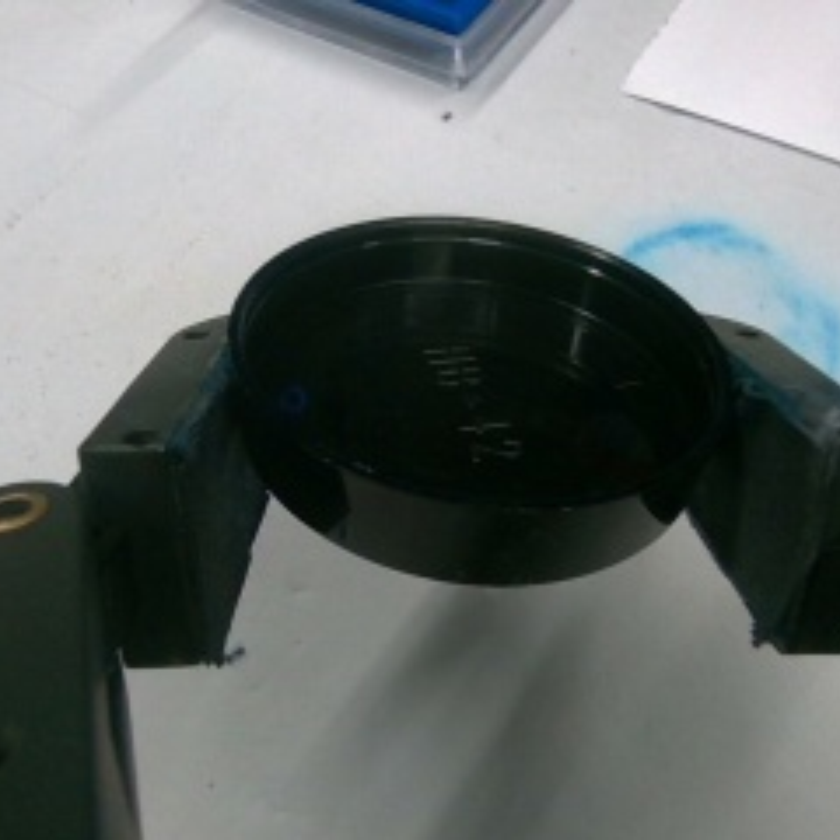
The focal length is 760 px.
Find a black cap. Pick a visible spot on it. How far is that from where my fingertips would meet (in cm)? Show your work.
Where the fingertips would meet: pixel (461, 387), depth ≈ 10.8 cm
Black cap: pixel (481, 411), depth ≈ 8.5 cm
Forward = object depth - fingertip depth = 8.5 - 10.8 = -2.3 cm
Right of the fingertips ≈ 0.1 cm
Down from the fingertips ≈ 0.4 cm
Total distance = √(forward² + right² + down²) = √((-2.3)² + 0.1² + 0.4²) = 2.3 cm
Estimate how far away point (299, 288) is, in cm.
8.6
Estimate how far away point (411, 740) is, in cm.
12.4
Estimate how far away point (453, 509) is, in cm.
6.1
